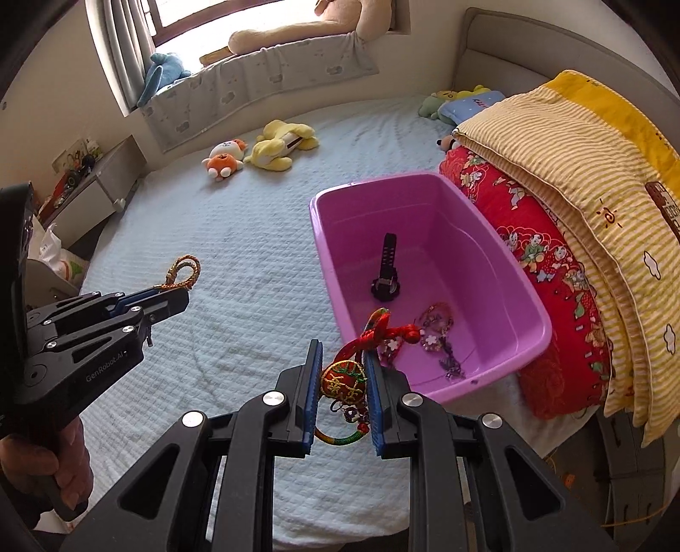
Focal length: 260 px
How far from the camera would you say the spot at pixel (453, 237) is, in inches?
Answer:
roughly 17.3 in
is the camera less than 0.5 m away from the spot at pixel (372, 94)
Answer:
no
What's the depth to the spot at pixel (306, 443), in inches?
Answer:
roughly 2.6 in
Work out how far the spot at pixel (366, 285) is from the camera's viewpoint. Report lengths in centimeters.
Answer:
roughly 52.3 cm
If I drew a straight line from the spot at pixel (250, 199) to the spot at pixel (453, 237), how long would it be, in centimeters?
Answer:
roughly 58.4 cm
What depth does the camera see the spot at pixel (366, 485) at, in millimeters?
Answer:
roughly 326 mm
